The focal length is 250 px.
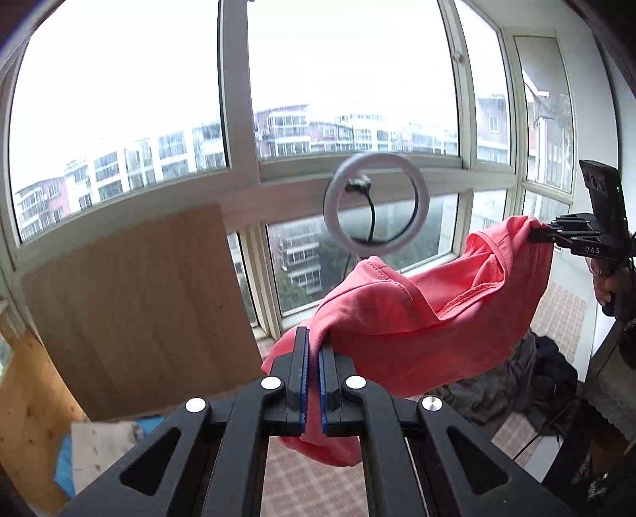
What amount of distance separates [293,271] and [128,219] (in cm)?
45.1

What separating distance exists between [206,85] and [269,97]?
0.508 feet

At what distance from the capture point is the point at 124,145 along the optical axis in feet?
1.118

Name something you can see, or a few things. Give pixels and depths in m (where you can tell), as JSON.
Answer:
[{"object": "pink garment", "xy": [417, 318], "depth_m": 0.122}, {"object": "big window", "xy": [238, 119]}, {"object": "wooden board", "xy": [139, 310], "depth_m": 0.396}]

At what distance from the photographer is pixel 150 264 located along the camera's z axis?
0.393 meters

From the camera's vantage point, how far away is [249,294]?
630 mm

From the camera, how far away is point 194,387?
476 mm

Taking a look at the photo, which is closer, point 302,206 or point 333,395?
point 333,395

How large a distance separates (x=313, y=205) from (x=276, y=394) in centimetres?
51.4

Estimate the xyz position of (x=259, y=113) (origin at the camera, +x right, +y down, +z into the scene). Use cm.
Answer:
(-12.5, -35.6, 46.9)

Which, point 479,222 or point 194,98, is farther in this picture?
point 479,222

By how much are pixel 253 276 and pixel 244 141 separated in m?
0.318

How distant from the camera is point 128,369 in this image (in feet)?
1.304

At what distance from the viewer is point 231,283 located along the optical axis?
1.554 ft

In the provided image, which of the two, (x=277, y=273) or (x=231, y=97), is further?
(x=277, y=273)

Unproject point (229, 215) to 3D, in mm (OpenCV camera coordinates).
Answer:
(-172, -109, 472)

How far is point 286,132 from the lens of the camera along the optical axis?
51.7cm

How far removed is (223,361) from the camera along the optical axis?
497mm
